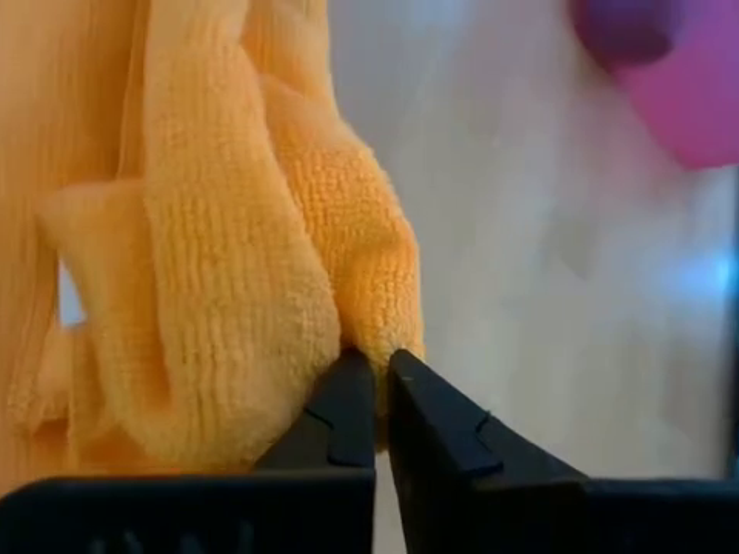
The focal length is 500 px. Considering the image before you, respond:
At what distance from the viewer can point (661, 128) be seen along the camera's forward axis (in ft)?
1.143

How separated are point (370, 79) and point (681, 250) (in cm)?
27.7

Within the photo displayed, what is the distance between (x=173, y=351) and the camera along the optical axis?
0.094 meters

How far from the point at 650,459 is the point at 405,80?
25.4cm

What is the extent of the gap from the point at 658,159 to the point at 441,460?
0.358 meters

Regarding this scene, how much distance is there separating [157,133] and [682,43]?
30.0 cm

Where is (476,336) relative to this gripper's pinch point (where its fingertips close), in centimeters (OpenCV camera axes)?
(4.3, 0.5, 10.4)

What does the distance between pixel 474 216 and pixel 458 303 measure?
0.041 metres

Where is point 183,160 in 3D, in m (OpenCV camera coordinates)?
(-0.038, -0.023, 0.098)

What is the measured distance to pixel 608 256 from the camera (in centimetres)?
29.4

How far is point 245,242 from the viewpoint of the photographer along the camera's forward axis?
9.6 centimetres

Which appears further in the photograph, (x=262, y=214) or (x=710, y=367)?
(x=710, y=367)

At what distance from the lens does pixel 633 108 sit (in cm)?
33.7

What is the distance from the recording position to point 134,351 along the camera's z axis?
9.9 centimetres

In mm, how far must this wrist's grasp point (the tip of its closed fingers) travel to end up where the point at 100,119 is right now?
99

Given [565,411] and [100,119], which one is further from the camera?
[565,411]

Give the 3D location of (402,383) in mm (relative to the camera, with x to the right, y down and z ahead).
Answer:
(5, 18, 83)

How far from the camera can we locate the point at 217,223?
0.315ft

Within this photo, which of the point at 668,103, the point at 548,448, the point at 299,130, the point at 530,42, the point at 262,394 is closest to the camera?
the point at 262,394

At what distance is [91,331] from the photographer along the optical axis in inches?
4.07

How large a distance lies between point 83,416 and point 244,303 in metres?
0.048

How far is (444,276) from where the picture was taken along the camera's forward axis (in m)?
0.206

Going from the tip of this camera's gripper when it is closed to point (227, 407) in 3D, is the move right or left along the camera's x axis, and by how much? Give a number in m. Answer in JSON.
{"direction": "left", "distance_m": 0.029}

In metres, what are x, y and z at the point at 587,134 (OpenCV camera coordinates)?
(0.124, -0.082, 0.295)

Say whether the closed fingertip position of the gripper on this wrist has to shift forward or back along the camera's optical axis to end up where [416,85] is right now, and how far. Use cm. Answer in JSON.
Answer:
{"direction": "forward", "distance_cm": 9.9}

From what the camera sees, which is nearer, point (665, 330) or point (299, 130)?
point (299, 130)

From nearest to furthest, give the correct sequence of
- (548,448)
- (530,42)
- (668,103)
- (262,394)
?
(262,394)
(548,448)
(530,42)
(668,103)
